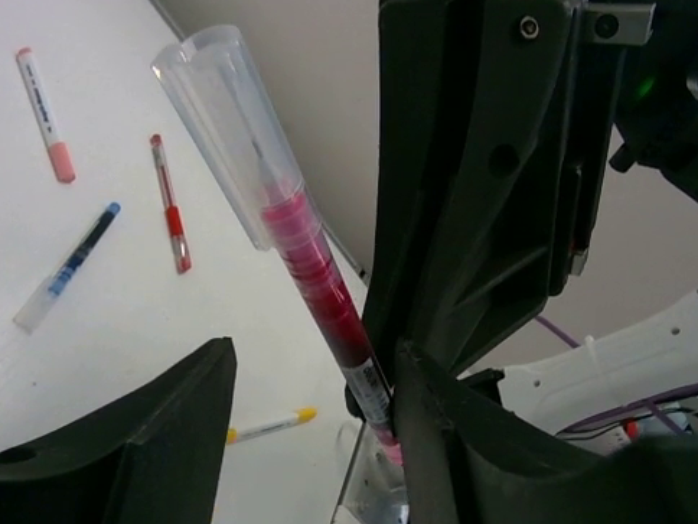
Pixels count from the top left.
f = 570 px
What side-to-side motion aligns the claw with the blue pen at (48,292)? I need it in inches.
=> left 7.5 in
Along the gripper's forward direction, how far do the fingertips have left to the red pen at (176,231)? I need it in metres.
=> 0.288 m
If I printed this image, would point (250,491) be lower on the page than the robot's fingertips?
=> yes
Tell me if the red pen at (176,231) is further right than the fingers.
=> no
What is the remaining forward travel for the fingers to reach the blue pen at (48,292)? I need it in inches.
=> 6.6 in
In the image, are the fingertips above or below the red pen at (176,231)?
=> below
